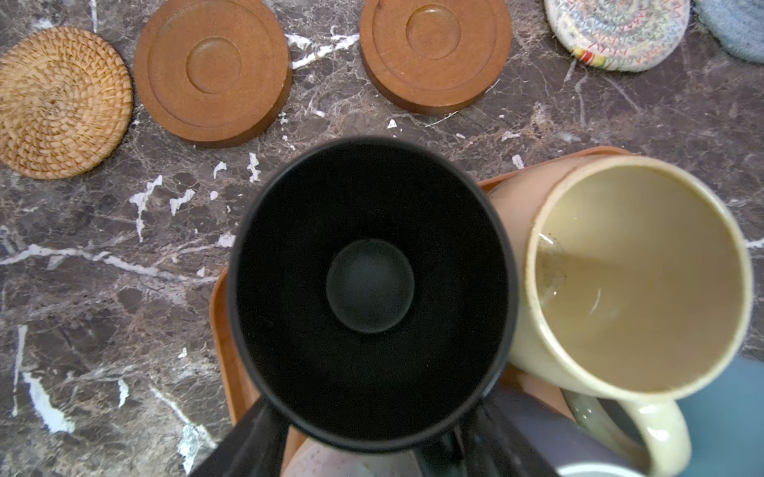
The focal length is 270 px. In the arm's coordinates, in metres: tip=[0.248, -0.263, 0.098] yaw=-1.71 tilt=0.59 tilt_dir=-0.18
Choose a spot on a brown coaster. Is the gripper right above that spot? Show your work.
Brown coaster: pixel (213, 68)
Spot straight below the gripper: (369, 392)
Error right in the picture ≈ -0.109 m
Error up in the picture ≈ 0.177 m
Picture right, in the arm's axes = (cos(yaw), sin(yaw)) = (cos(-1.71), sin(-1.71)) = (-0.139, -0.990)
Picture up, in the arm's axes = (-sin(yaw), cos(yaw)) = (0.990, -0.139)
Move = error right × picture right + error up × picture up = -0.109 × (-0.139, -0.990) + 0.177 × (0.990, -0.139) = (0.190, 0.083) m
New position = tip + move = (0.248, -0.263) + (0.190, 0.083) = (0.438, -0.180) m
Length of the move = √(0.190² + 0.083²) = 0.207 m
Lined up (within 0.02 m)? 0.207 ≥ 0.02, so no
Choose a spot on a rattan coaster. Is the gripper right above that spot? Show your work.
Rattan coaster: pixel (65, 78)
Spot straight below the gripper: (369, 392)
Error right in the picture ≈ -0.216 m
Error up in the picture ≈ 0.172 m
Picture right, in the arm's axes = (cos(yaw), sin(yaw)) = (cos(-1.71), sin(-1.71)) = (-0.139, -0.990)
Picture up, in the arm's axes = (-sin(yaw), cos(yaw)) = (0.990, -0.139)
Move = error right × picture right + error up × picture up = -0.216 × (-0.139, -0.990) + 0.172 × (0.990, -0.139) = (0.200, 0.190) m
New position = tip + move = (0.248, -0.263) + (0.200, 0.190) = (0.448, -0.073) m
Length of the move = √(0.200² + 0.190²) = 0.276 m
Lined up (within 0.02 m)? 0.276 ≥ 0.02, so no
